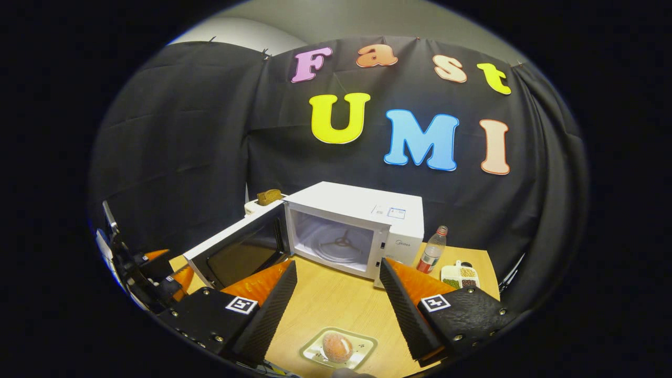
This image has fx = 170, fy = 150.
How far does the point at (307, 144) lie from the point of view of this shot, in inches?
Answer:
34.4 in
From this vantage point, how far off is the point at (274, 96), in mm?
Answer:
825 mm
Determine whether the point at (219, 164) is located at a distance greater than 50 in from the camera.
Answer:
no
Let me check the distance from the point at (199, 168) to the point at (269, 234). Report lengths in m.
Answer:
0.893 m
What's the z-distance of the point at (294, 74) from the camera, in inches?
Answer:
30.4 in
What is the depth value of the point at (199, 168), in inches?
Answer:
33.0 in
